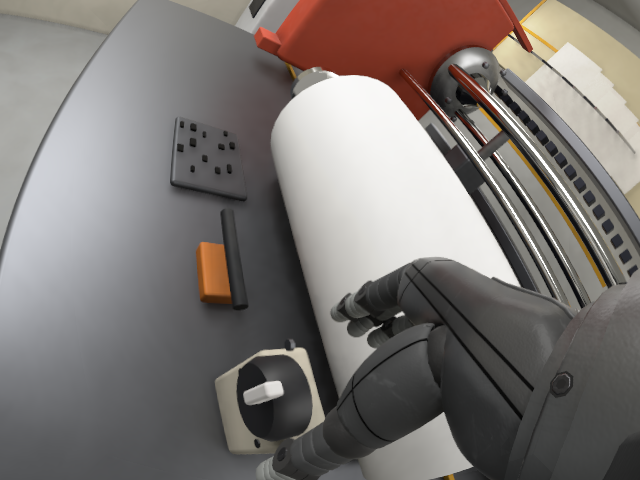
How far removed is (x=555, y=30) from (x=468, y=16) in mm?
1278

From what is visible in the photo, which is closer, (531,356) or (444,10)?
(531,356)

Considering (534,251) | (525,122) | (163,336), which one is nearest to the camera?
(163,336)

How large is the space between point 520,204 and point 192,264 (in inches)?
82.76

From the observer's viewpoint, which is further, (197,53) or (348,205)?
(197,53)

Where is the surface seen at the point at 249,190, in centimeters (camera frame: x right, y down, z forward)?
(-11.1, -7.8, 48.6)

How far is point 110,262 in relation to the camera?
28.3cm

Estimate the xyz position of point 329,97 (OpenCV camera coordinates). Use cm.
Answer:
(1.3, -19.1, 39.5)

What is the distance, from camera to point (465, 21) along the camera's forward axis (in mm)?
776

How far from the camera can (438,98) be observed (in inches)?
39.12

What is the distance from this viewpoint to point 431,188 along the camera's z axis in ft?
1.000

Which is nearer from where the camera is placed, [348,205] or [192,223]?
[348,205]

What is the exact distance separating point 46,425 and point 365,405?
27.5 centimetres

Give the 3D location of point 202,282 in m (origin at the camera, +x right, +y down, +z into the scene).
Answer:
(-0.128, 0.046, 0.326)

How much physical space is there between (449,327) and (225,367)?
0.950ft

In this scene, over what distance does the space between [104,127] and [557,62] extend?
215.1 cm

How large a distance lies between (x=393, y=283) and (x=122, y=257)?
0.297m

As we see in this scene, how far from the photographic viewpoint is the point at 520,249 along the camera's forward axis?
1.782m

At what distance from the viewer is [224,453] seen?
0.803 ft

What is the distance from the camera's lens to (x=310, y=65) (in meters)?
0.832

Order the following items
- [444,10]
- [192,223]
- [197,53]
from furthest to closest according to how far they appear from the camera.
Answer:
[444,10]
[197,53]
[192,223]

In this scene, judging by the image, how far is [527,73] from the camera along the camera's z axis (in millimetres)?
1466

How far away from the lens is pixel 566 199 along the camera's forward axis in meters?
0.589
